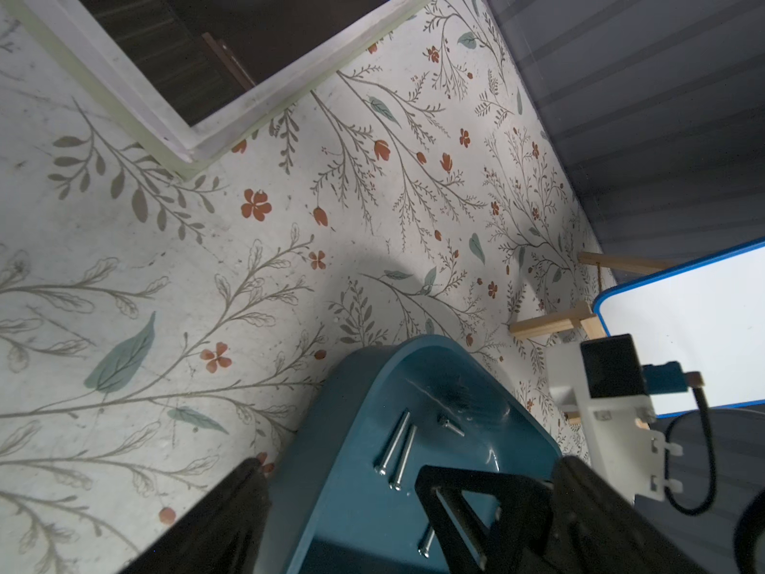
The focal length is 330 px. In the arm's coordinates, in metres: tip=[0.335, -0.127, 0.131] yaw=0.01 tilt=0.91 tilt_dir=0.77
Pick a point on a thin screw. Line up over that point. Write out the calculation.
Thin screw: pixel (412, 433)
Where the gripper would land: (264, 405)
Error right in the image ≈ 0.108 m
Error up in the image ≈ -0.035 m
Image right, in the arm's axes = (cos(yaw), sin(yaw)) = (cos(0.01), sin(0.01)) = (1.000, 0.010)
Image up, in the arm's axes = (-sin(yaw), cos(yaw)) = (-0.010, 1.000)
Move = error right × image right + error up × image up = 0.108 × (1.000, 0.010) + (-0.035) × (-0.010, 1.000) = (0.108, -0.034) m
New position = tip + move = (0.335, -0.127) + (0.108, -0.034) = (0.443, -0.161) m
Distance to move = √(0.108² + (-0.034)²) = 0.113 m
Lined up already (within 0.02 m)? 0.113 ≥ 0.02, so no
